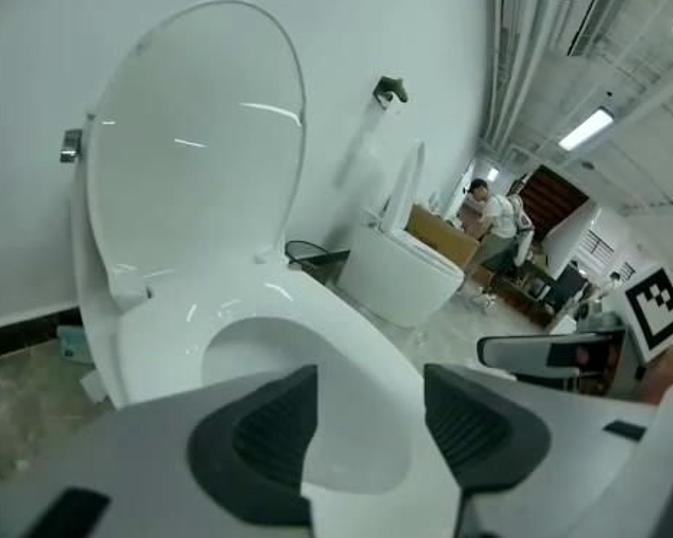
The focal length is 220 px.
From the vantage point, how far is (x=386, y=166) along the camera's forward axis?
4.354 ft

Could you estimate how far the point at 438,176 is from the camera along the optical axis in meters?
2.479

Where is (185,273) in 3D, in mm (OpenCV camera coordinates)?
(-233, 7, 312)

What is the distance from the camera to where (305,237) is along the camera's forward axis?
1132 mm

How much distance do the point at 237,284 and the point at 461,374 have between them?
13.58 inches

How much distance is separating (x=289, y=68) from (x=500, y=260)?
4.094 meters

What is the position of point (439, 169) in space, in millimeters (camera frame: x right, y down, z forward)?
(1234, -1230, 2336)

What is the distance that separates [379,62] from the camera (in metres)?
0.701

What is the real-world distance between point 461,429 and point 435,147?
7.597 ft

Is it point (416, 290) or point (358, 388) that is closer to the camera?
point (358, 388)

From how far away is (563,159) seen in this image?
2.212 m

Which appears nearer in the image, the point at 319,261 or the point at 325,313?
the point at 325,313

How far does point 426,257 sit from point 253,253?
84.7 centimetres

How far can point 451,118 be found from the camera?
5.417 ft

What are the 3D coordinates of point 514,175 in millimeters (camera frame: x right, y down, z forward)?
(3940, -2138, 3706)

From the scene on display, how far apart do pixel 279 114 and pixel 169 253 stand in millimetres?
285

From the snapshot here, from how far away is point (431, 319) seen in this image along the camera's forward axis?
1.459 meters

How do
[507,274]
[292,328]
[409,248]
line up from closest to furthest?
[292,328], [409,248], [507,274]

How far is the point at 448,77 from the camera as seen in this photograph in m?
1.130

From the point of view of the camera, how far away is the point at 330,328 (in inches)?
14.82

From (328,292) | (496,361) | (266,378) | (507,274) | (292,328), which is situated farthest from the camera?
(507,274)

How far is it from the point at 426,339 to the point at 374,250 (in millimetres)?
636

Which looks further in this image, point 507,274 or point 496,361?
point 507,274
